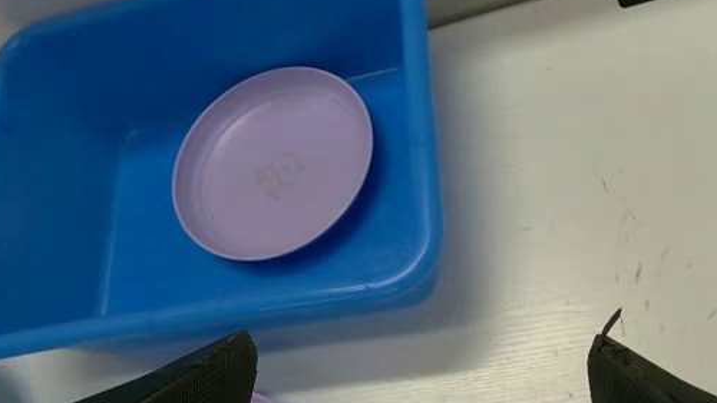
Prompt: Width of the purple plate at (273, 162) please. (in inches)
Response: About 7.8 inches across.

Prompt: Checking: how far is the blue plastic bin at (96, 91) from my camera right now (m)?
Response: That's 0.543 metres.

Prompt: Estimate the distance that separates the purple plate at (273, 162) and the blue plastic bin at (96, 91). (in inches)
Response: It comes to 7.6 inches.

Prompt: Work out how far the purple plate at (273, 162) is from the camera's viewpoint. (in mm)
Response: Looks like 529 millimetres.

